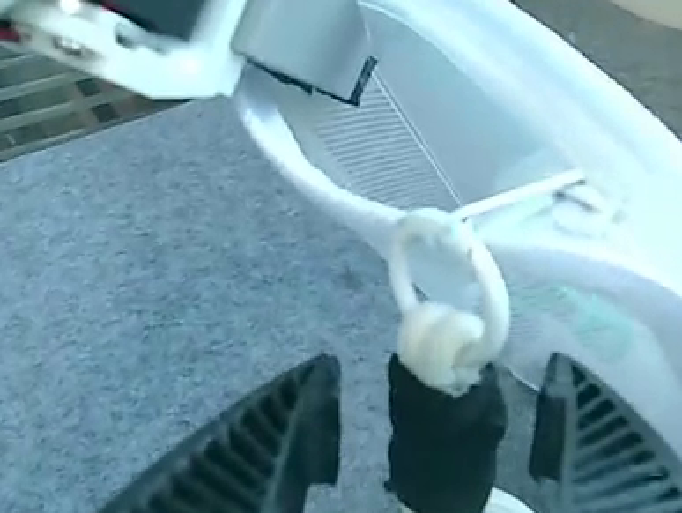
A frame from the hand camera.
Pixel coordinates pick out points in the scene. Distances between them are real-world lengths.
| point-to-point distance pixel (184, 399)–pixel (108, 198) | 22 cm |
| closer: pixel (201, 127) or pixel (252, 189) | pixel (252, 189) |
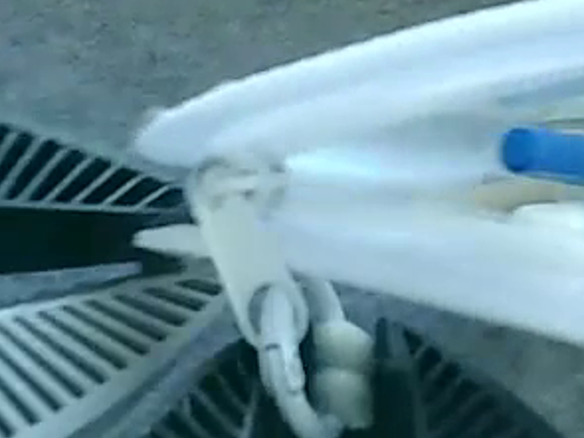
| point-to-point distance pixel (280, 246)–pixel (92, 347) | 4 cm |
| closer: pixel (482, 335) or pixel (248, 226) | pixel (248, 226) |
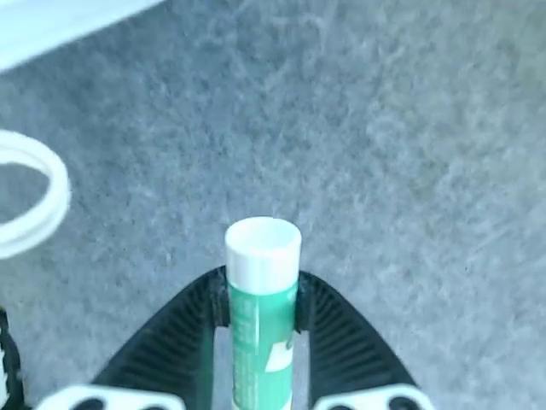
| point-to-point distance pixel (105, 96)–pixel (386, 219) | 16 cm |
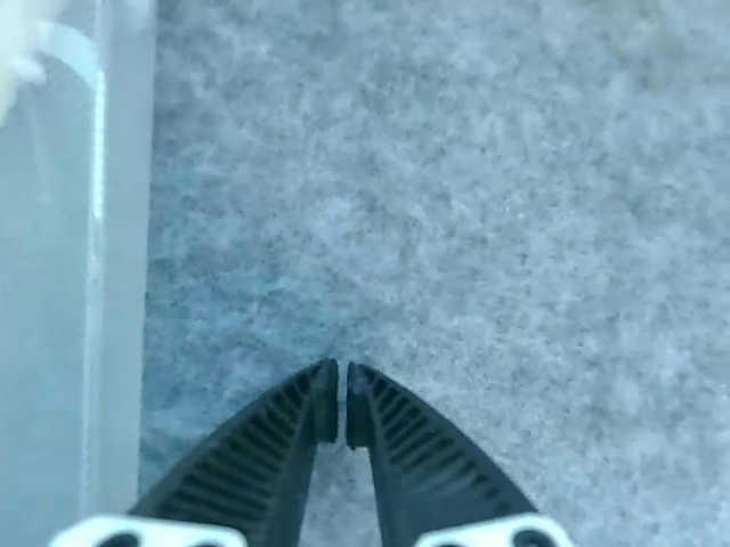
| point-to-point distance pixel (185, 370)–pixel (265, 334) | 2 cm |
